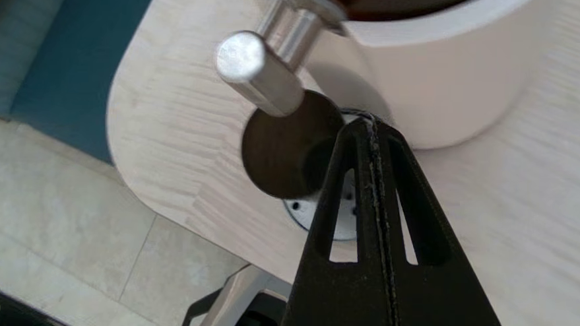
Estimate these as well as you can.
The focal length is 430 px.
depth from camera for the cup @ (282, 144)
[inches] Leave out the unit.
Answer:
11.1
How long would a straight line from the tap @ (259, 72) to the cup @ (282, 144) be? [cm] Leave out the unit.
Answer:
10.2
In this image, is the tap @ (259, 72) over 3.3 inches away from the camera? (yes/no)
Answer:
Yes.
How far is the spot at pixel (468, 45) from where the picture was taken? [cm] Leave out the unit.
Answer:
19.8
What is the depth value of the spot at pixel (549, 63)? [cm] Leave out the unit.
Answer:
37.8
